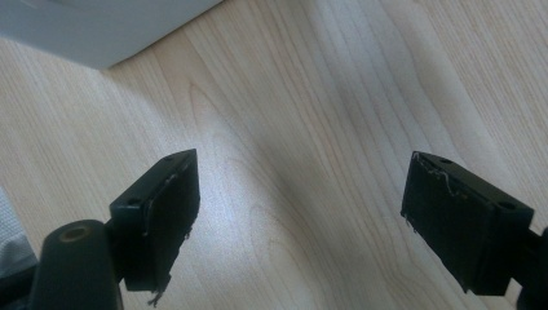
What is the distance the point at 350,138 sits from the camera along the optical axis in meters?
0.153

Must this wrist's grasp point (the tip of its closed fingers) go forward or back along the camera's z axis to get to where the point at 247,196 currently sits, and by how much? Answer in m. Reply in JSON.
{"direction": "forward", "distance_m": 0.044}

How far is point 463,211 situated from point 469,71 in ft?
0.370

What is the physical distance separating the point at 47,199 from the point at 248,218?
0.118m

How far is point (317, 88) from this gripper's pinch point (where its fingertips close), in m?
0.061

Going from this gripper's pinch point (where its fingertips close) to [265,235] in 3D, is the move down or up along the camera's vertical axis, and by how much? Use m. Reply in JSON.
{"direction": "down", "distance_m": 0.039}

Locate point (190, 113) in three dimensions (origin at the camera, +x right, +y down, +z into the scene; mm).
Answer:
(-46, -23, 157)

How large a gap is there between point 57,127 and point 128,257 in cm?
13.6

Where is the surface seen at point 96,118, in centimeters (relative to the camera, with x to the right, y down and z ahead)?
(-10.1, -2.1, 15.9)

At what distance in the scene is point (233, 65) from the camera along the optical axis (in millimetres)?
155

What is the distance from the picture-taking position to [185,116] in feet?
0.514

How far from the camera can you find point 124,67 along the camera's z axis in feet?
0.516

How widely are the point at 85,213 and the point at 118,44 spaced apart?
97mm

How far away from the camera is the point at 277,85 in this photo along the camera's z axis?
15.4 cm

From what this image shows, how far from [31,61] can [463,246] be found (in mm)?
220

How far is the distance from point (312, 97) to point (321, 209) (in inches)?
2.44

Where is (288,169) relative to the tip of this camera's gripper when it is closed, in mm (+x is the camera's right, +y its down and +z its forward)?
(0, 2, 43)

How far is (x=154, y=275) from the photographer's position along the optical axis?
0.223 ft

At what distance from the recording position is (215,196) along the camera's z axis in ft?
0.515

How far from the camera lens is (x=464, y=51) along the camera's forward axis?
0.490ft

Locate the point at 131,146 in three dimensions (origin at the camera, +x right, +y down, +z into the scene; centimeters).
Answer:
(-8.1, -0.5, 15.8)

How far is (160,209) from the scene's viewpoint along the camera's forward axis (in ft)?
0.230
